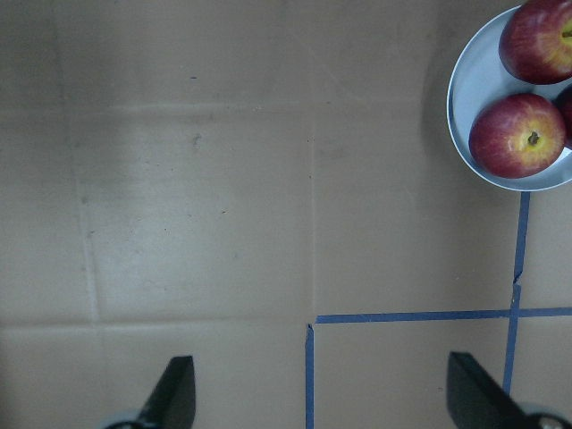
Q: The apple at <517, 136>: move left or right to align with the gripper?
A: left
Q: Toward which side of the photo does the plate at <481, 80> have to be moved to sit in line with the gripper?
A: left
